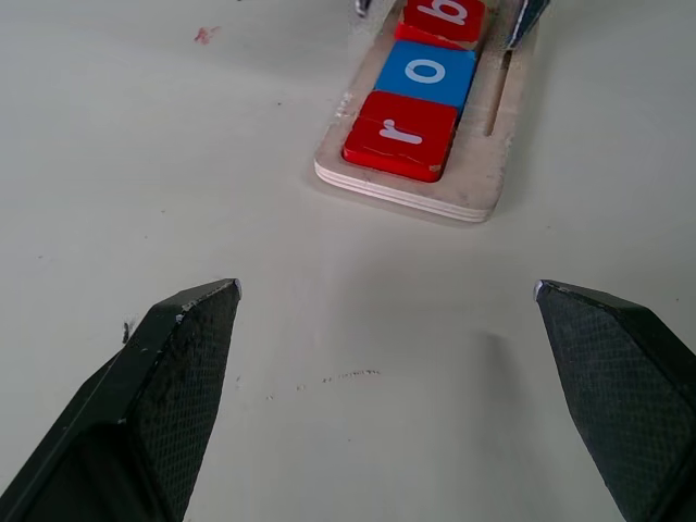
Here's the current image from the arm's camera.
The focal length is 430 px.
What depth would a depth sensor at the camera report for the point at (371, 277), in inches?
Approximately 4.8 inches.
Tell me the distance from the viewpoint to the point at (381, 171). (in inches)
It's about 5.2 inches away.
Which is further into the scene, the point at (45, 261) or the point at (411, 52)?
The point at (411, 52) is the farther one.
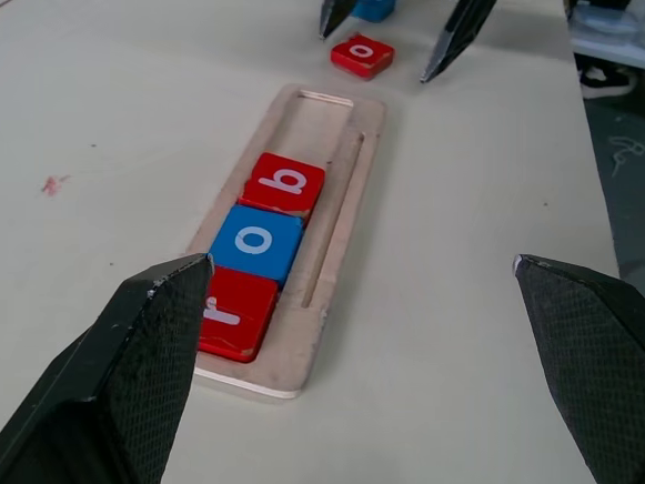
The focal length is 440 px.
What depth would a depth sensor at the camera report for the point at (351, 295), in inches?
Approximately 6.7 inches.
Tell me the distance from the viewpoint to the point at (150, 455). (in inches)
It's about 2.7 inches away.
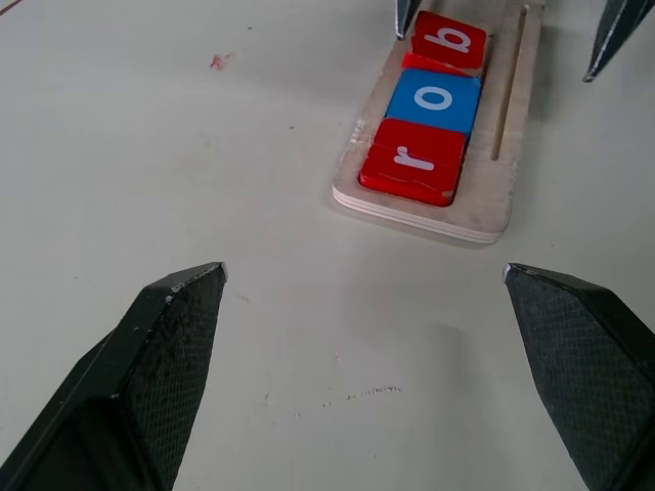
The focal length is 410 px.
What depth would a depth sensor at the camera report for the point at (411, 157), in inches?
Approximately 5.3 inches.
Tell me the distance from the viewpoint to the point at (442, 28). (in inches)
It's about 6.6 inches away.
